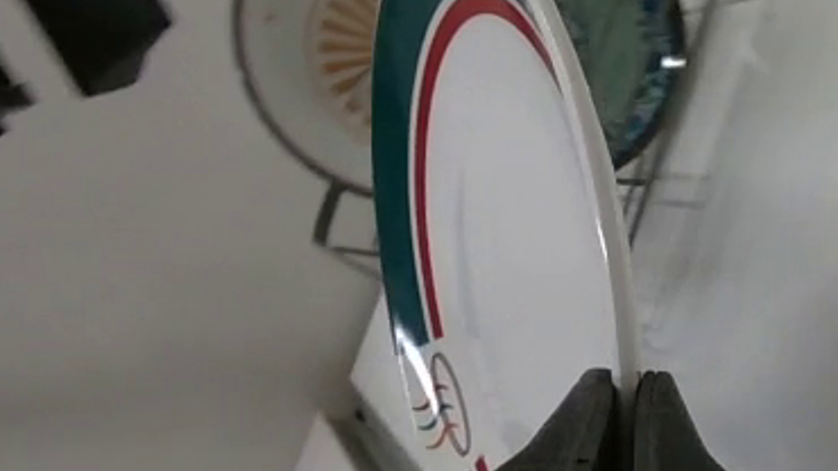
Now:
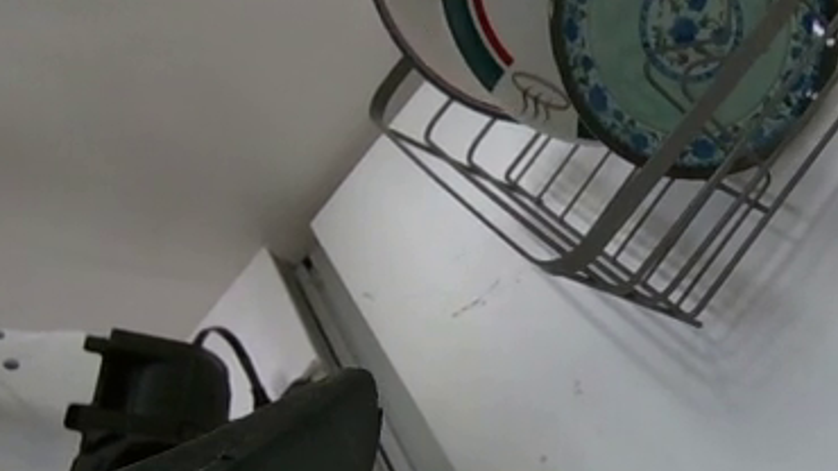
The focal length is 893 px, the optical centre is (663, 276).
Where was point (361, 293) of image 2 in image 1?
[391, 418]
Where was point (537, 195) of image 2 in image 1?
hidden
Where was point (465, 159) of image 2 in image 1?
hidden
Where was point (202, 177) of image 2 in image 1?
[243, 365]
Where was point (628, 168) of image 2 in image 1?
hidden
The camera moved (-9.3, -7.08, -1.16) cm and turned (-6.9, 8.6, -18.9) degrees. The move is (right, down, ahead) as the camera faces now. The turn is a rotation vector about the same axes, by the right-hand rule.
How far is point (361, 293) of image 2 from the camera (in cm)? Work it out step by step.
In image 1: (391, 418)
Lens distortion: small
Without the rotation = (391, 418) rotated by (6.9, -8.6, 18.9) degrees = (225, 193)
Parallax in x = 225 - 361 = -136 px
Pixels from centre = 225 - 663 = -438 px
Depth = (focal length × move right - pixels from centre × move ahead) / parallax = (893 × (-9.3) - (-438) × (-1.16)) / (-136) = (-8304.9 - 508.08) / (-136) = -8812.98 / (-136) = 64.8 cm
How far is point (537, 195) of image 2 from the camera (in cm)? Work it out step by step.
In image 1: hidden, so can't triangulate
Estimated depth ≈ 56.0 cm
